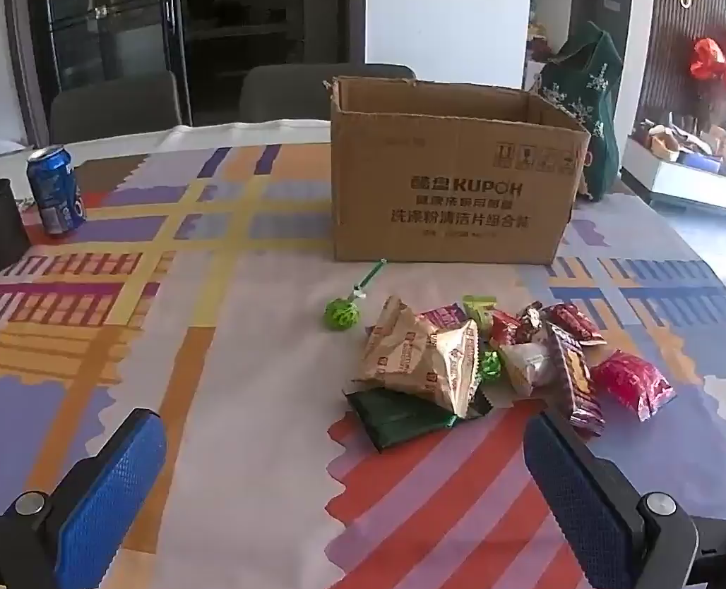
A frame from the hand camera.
Query: Estimate the distance from the camera to the blue soda can at (x=57, y=191).
(A) 7.3 in
(B) 16.0 in
(C) 3.3 in
Result: (B)
Query: Distance to pixel (x=556, y=39) exceeds distance to the green lollipop at (x=347, y=307) by how much?
(A) 163.4 in
(B) 258.7 in
(C) 103.2 in
(D) 409.8 in
Result: (C)
Query: I'd like the distance from the camera to the patterned tablecloth at (x=244, y=445).
(A) 5.5 in
(B) 9.8 in
Result: (B)
Query: Where along the depth axis is pixel (x=115, y=25), counting from the camera?
(A) 26.0 in
(B) 50.5 in
(C) 13.3 in
Result: (B)
